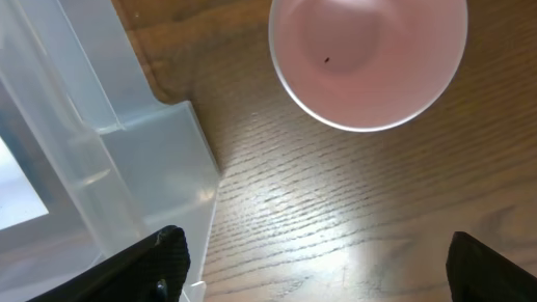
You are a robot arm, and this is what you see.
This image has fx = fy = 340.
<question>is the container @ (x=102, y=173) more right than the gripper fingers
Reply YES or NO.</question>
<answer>NO.</answer>
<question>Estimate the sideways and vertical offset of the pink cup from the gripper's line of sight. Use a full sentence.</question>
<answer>Move 3.4cm to the right and 5.2cm up to align with the pink cup.</answer>
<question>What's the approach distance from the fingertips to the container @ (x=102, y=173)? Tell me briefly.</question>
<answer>12.0cm forward.</answer>
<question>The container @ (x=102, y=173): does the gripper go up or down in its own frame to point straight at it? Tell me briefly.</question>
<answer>Go down.</answer>
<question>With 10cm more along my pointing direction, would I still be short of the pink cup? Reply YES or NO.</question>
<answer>YES.</answer>
